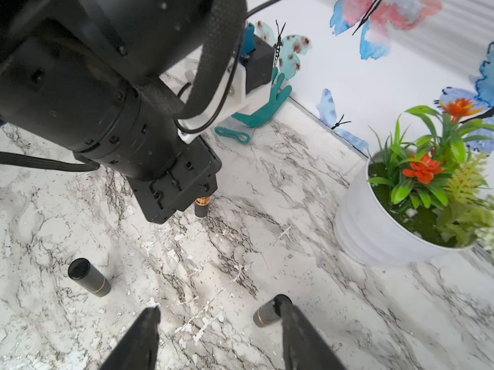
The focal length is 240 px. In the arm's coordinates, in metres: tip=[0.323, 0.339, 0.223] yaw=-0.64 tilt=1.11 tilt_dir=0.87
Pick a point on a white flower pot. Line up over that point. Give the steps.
White flower pot: at (372, 236)
Where the gripper would land: (192, 356)
Offset right in the image ≈ 0.198 m
Offset up in the image ≈ 0.106 m
Image right, in the arm's axes = (cos(yaw), sin(yaw)) = (cos(-0.64), sin(-0.64)) = (0.802, -0.597)
Image up, in the arm's axes = (-sin(yaw), cos(yaw)) = (0.597, 0.802)
Move = offset right * image right + offset up * image up = 0.198 * (0.802, -0.597) + 0.106 * (0.597, 0.802) = (0.222, -0.033) m
Target = tip + move = (0.323, 0.339) + (0.222, -0.033) = (0.545, 0.306) m
Distance to move = sqrt(0.222^2 + (-0.033)^2) = 0.224 m
Lined up to begin with (within 0.02 m)? 0.224 >= 0.02, so no
